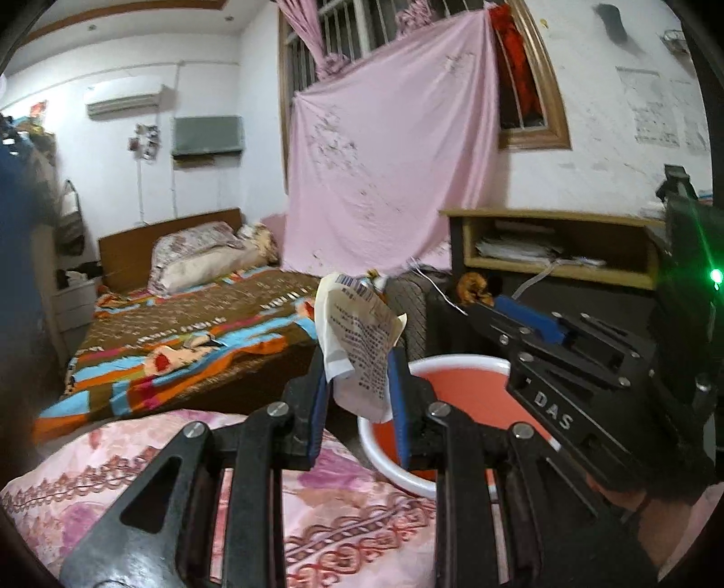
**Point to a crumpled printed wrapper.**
[360, 344]

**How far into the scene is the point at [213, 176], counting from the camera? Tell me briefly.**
It's roughly 88.9 inches from the lens.

